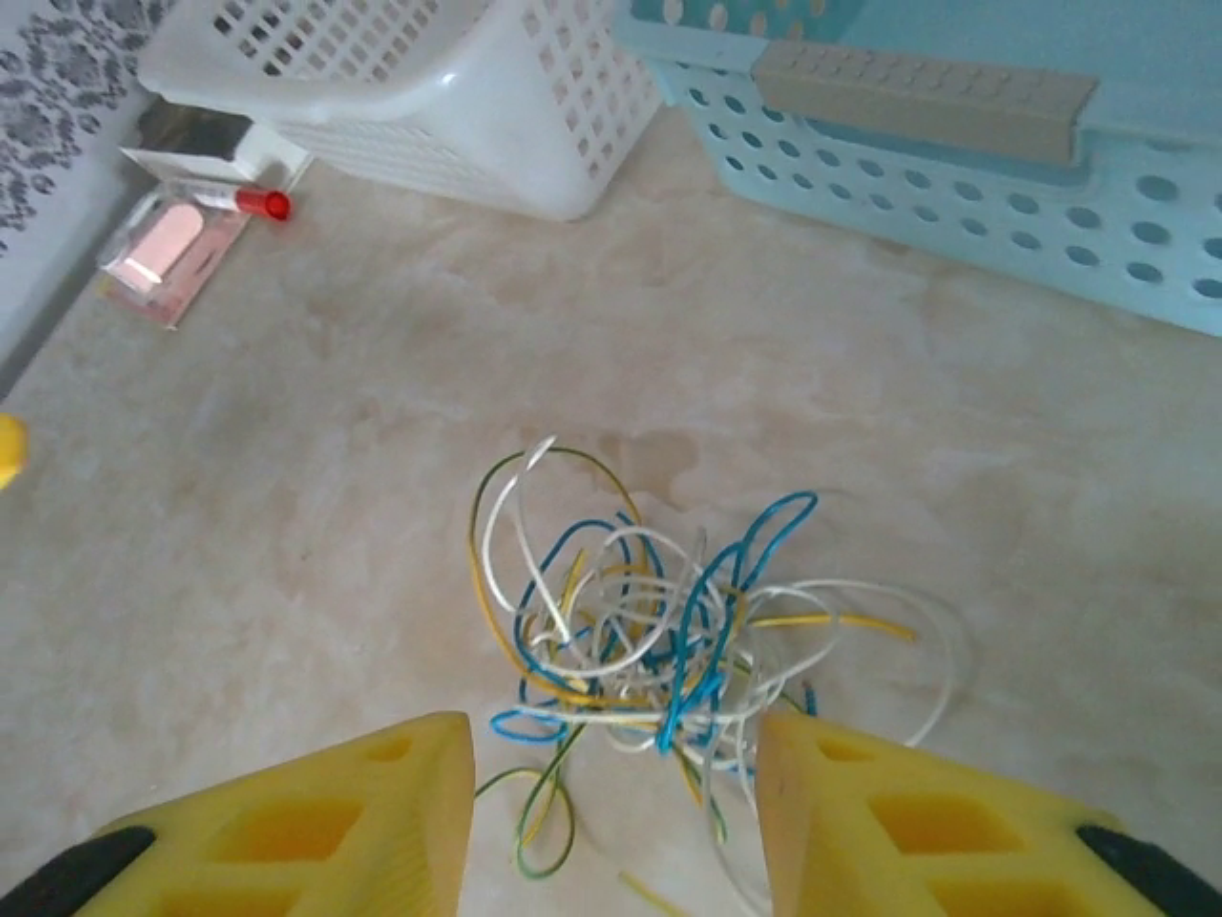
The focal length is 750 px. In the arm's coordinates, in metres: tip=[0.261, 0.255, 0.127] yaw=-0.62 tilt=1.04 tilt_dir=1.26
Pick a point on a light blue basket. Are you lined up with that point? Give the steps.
Light blue basket: at (1114, 224)
Where the gripper would land if lowered straight down: (833, 818)
Offset right in the image ≈ 0.094 m
Offset up in the image ≈ 0.120 m
Image right, in the arm's axes = (cos(yaw), sin(yaw)) = (cos(-0.62), sin(-0.62)) = (0.814, -0.581)
Image up, in the arm's axes = (-sin(yaw), cos(yaw)) = (0.581, 0.814)
Move = offset right · image right + offset up · image up = 0.094 · (0.814, -0.581) + 0.120 · (0.581, 0.814) = (0.146, 0.043) m
New position = tip + move = (0.261, 0.255) + (0.146, 0.043) = (0.407, 0.298) m
Length of the move = √(0.146² + 0.043²) = 0.152 m
Lined up (within 0.02 m)? 0.152 ≥ 0.02, so no
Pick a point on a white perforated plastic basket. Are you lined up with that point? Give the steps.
White perforated plastic basket: at (499, 104)
Where the gripper would land if lowered straight down: (833, 818)
Offset right in the image ≈ -0.055 m
Offset up in the image ≈ 0.206 m
Image right, in the arm's axes = (cos(yaw), sin(yaw)) = (cos(-0.62), sin(-0.62)) = (0.814, -0.581)
Image up, in the arm's axes = (-sin(yaw), cos(yaw)) = (0.581, 0.814)
Move = offset right · image right + offset up · image up = -0.055 · (0.814, -0.581) + 0.206 · (0.581, 0.814) = (0.075, 0.200) m
New position = tip + move = (0.261, 0.255) + (0.075, 0.200) = (0.336, 0.455) m
Length of the move = √(0.075² + 0.200²) = 0.214 m
Lined up (within 0.02 m)? 0.214 ≥ 0.02, so no
